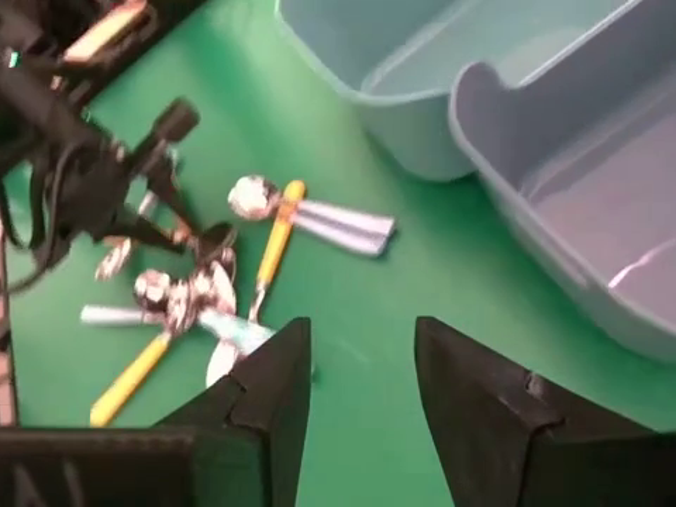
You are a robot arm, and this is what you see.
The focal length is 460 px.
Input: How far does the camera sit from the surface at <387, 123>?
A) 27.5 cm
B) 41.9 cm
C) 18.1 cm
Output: A) 27.5 cm
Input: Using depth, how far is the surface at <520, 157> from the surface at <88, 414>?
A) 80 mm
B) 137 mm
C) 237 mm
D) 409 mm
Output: D) 409 mm
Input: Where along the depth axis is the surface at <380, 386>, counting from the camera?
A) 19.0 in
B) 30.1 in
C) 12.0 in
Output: C) 12.0 in
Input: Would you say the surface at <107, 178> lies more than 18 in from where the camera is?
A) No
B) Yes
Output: A) No
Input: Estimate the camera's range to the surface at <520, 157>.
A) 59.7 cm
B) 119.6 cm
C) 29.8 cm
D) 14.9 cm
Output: C) 29.8 cm
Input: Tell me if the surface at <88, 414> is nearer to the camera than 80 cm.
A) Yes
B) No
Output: A) Yes
